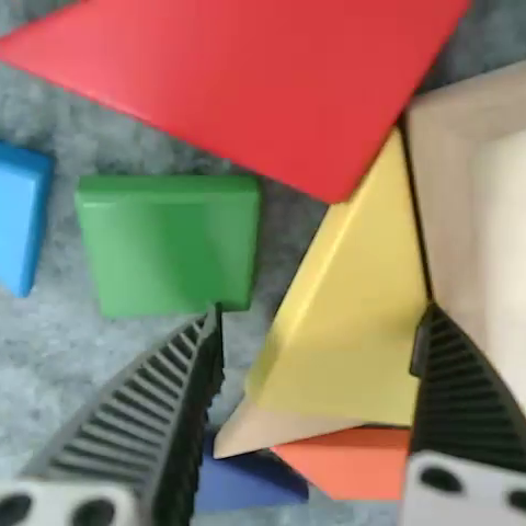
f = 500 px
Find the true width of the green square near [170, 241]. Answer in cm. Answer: 3.5 centimeters
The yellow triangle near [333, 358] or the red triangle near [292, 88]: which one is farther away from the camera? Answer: the yellow triangle
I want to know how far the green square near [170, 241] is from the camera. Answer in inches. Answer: 4.1 inches
